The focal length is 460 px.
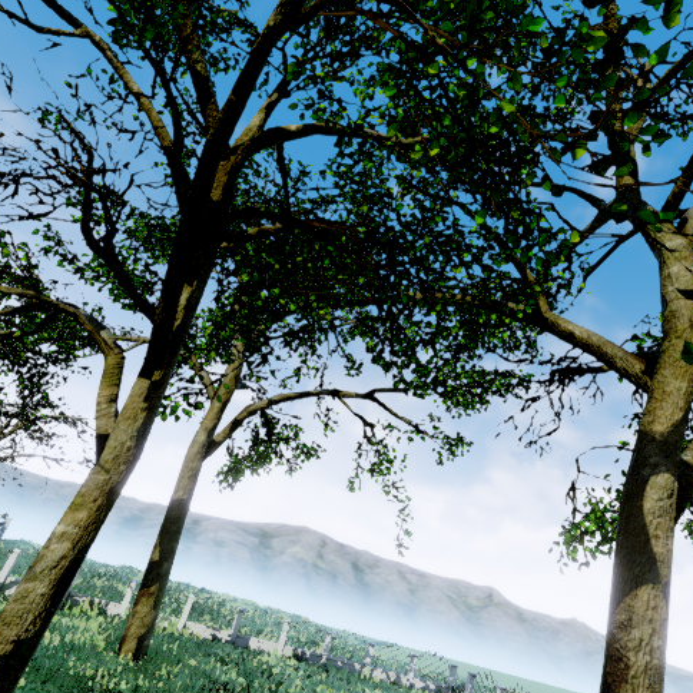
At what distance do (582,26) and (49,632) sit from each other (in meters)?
26.0

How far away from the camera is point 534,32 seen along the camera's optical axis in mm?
4461

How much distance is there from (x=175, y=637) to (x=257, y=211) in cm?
2576

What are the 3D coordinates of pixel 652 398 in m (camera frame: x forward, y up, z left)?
(7.32, -0.89, -5.12)

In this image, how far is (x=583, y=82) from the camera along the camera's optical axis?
4.26 m

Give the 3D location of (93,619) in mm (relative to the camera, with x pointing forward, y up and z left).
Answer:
(23159, -14008, 12827)

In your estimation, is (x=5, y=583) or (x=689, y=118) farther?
(x=5, y=583)

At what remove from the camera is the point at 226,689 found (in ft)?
57.2

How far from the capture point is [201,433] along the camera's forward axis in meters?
22.6

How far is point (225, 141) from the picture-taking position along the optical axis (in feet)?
23.9

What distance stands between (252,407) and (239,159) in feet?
51.5

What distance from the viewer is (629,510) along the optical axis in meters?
6.54

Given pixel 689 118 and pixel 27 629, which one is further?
pixel 27 629

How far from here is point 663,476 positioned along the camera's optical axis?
21.5 feet

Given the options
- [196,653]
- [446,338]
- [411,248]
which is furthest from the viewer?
[196,653]

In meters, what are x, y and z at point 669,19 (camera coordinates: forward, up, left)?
(3.78, 2.64, -2.63)

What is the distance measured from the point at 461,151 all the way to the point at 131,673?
68.9ft

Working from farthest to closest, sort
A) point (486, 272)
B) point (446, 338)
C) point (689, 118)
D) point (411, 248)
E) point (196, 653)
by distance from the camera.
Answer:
point (196, 653)
point (446, 338)
point (411, 248)
point (486, 272)
point (689, 118)

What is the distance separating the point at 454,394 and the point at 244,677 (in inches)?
728

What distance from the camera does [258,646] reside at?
1072 inches

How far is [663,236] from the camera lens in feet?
29.7

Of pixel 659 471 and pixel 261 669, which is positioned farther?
pixel 261 669

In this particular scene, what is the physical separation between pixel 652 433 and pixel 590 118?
4798 mm
